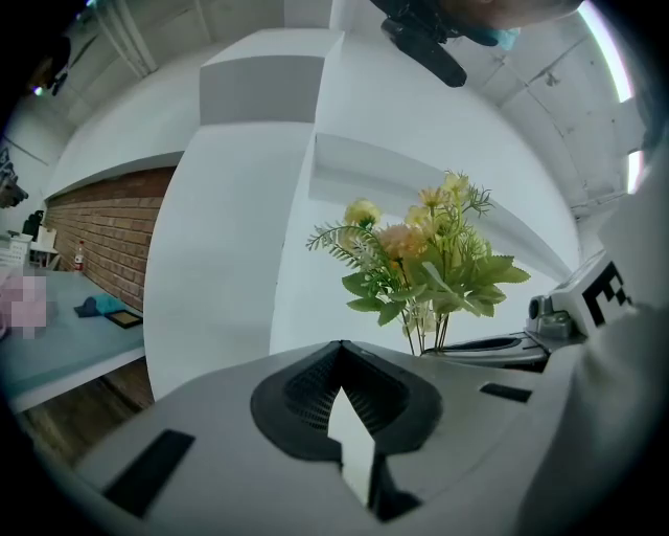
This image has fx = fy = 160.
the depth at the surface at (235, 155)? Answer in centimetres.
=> Around 32.5cm.
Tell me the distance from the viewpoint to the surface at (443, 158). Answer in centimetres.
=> Around 42.3cm.
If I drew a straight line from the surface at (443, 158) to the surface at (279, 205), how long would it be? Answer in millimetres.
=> Around 566mm.
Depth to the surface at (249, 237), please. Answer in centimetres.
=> Around 32.0cm.
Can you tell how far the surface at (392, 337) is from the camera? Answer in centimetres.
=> Around 55.6cm.
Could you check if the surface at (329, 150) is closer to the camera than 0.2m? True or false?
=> False.
